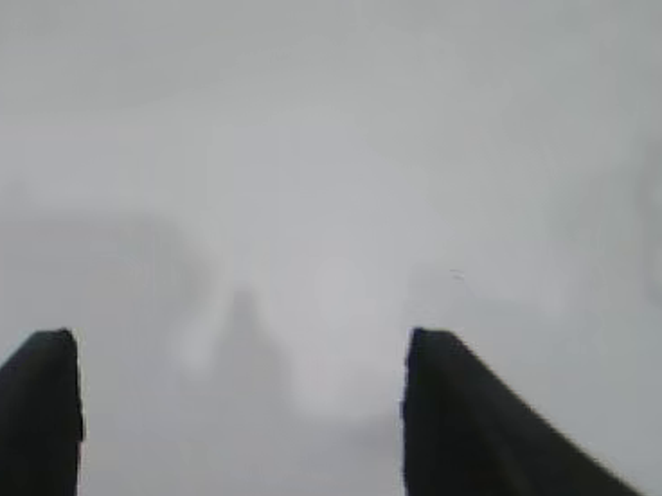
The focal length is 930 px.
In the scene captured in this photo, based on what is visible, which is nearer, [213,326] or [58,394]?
[58,394]

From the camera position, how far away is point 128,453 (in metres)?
0.29

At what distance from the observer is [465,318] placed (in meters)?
0.31

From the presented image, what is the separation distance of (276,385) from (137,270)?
0.189ft

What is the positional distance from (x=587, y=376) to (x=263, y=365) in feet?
0.34

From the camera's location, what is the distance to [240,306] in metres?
0.30

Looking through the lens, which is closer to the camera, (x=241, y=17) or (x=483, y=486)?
(x=483, y=486)

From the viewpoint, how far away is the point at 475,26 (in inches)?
12.38

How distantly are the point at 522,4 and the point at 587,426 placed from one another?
14.0 centimetres

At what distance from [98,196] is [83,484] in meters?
0.09

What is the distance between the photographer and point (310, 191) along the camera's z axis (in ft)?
1.00

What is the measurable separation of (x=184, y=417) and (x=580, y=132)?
0.16 meters

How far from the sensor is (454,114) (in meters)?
0.31

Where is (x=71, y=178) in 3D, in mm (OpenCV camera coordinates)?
(-84, -22, 296)

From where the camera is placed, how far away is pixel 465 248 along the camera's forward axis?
30.9 cm

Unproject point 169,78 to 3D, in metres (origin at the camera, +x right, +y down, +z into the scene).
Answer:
(-0.053, -0.056, 0.302)

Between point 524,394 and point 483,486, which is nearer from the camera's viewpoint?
point 483,486

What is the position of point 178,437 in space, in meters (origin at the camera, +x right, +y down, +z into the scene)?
(-0.048, 0.060, 0.294)

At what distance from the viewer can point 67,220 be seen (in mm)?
295

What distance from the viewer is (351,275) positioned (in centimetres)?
30.4

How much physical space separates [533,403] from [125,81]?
16.8 cm
